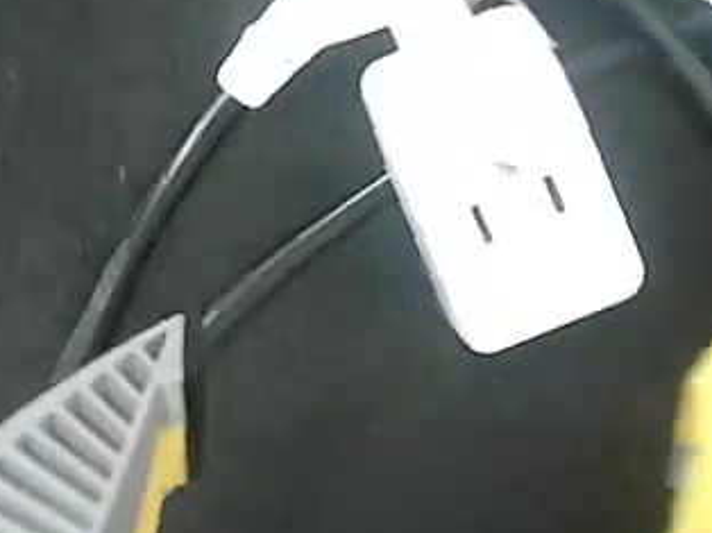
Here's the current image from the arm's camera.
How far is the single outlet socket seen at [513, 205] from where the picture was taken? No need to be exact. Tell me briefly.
Approximately 0.15 metres.
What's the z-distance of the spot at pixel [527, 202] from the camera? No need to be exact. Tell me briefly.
Approximately 0.15 metres.
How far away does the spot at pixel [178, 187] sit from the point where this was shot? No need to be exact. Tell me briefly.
Looks like 0.18 metres.
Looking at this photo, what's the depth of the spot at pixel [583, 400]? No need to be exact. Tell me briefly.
About 0.20 metres.
